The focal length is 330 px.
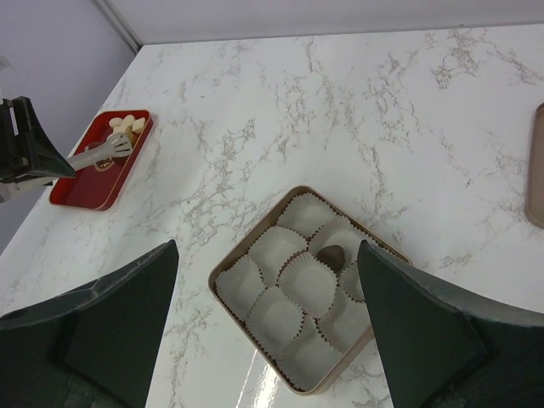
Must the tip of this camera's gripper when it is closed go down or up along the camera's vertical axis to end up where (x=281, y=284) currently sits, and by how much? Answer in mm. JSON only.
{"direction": "down", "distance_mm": 78}

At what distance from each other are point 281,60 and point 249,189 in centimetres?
29.4

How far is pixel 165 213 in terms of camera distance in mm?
568

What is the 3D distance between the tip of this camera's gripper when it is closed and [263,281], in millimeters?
286

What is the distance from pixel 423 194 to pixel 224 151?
1.090ft

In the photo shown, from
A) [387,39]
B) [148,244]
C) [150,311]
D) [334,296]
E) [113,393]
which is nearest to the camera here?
[113,393]

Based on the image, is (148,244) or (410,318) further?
(148,244)

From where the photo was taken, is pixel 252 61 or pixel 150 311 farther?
pixel 252 61

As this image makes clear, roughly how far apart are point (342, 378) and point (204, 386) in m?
0.17

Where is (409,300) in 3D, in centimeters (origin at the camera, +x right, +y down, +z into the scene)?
(4.0, 2.8, 9.6)

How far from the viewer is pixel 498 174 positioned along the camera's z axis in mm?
416

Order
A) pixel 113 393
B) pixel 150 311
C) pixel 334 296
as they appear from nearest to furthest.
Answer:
pixel 113 393, pixel 150 311, pixel 334 296

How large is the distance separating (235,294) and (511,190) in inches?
14.48

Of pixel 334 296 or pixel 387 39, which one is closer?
pixel 334 296

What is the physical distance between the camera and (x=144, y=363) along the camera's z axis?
4.40 inches

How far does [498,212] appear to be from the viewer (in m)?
0.40

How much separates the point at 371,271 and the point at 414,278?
0.106 ft

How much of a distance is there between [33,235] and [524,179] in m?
0.83

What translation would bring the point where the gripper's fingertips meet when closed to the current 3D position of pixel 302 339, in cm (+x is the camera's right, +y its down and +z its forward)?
(3.8, 13.2, 22.6)

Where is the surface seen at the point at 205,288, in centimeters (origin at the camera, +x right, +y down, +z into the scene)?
(-9.4, 12.0, 47.8)

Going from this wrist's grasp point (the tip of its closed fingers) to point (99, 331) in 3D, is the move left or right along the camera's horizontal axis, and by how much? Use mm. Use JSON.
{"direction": "left", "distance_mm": 41}

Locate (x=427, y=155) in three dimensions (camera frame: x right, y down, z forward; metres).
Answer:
(0.218, -0.069, 0.461)

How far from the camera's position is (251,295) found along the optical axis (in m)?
0.42

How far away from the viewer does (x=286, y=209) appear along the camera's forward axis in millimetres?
456

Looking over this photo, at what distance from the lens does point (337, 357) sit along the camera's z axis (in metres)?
0.36

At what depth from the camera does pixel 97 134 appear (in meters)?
0.74

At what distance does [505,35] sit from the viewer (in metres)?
0.51
